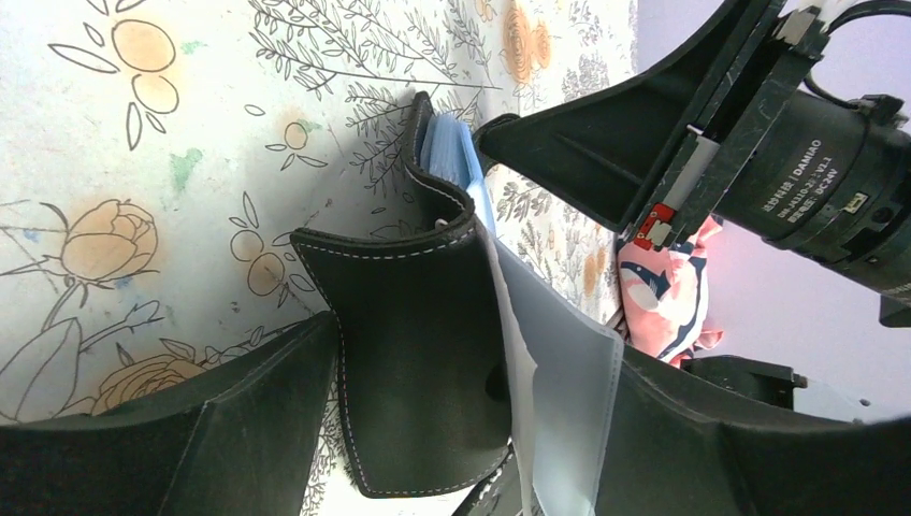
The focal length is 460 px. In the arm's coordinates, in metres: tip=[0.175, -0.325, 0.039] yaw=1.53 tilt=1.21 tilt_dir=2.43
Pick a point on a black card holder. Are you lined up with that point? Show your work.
Black card holder: at (406, 287)
Where the gripper would land if it went straight down: (367, 311)
Error right in the picture ≈ -0.035 m (measured in the arm's xy plane; from this camera angle, the point appears right of the landing spot)
Error up in the picture ≈ 0.014 m
Picture right, in the arm's axes = (cos(yaw), sin(yaw)) = (cos(1.53), sin(1.53)) = (0.041, 0.999)
Picture up, in the arm's axes = (-sin(yaw), cos(yaw)) = (-0.999, 0.041)
Move = error right · picture right + error up · picture up = -0.035 · (0.041, 0.999) + 0.014 · (-0.999, 0.041) = (-0.015, -0.034) m
New position = tip + move = (0.175, -0.325) + (-0.015, -0.034) = (0.160, -0.359) m
Length of the move = √((-0.015)² + (-0.034)²) = 0.037 m
Lined up (within 0.02 m)? 0.037 ≥ 0.02, so no
